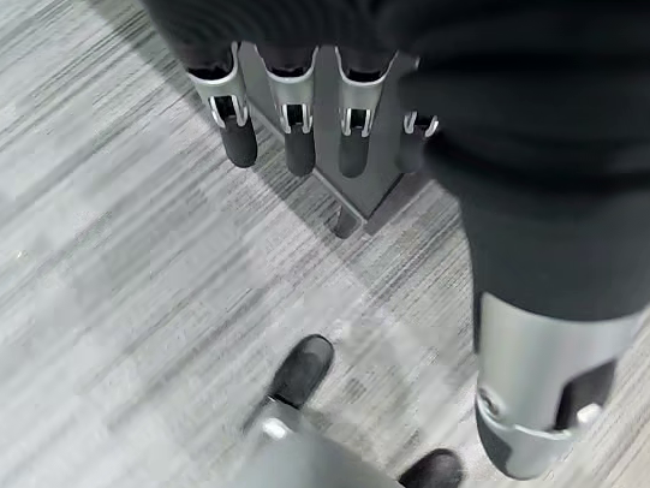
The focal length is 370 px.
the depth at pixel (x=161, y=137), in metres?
0.640 metres.

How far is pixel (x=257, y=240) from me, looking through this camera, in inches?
24.3 inches.

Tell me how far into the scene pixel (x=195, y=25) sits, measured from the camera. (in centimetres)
8.4 centimetres.

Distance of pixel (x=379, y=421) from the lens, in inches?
22.7 inches.

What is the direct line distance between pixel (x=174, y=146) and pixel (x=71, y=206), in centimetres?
17.9 centimetres.

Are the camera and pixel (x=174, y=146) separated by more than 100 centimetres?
Nope.

